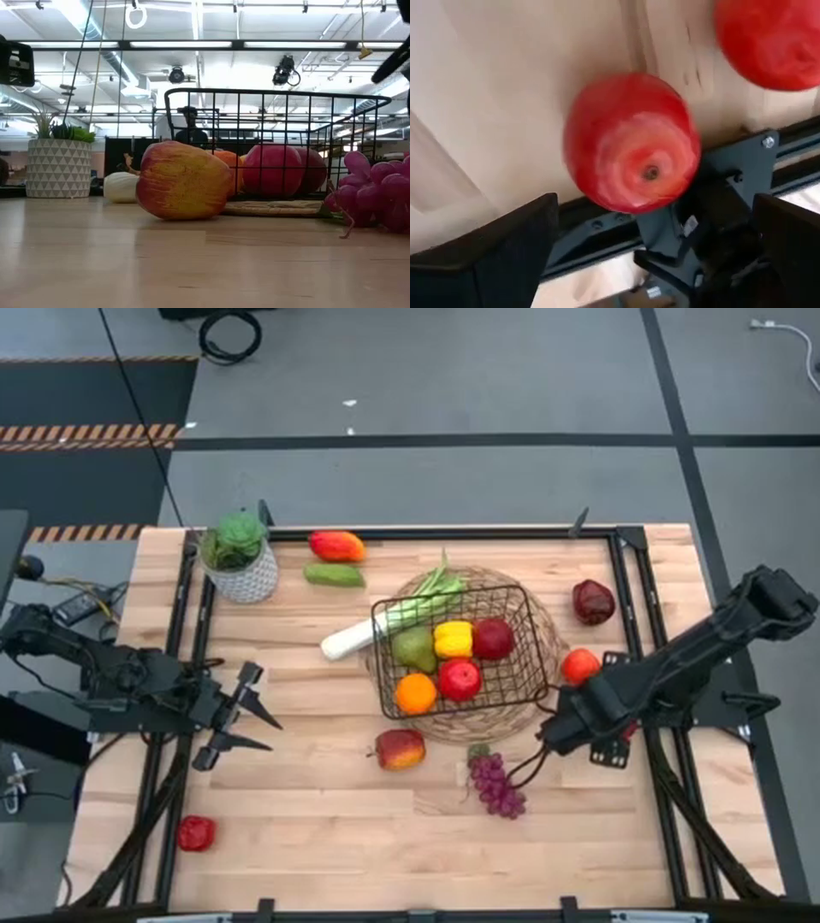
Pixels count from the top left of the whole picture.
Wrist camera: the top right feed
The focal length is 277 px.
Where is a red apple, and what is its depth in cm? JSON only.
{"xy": [631, 140], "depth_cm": 12.1}
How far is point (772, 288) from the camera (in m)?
0.139
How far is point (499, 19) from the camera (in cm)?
12.8
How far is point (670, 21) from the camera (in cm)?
16.1
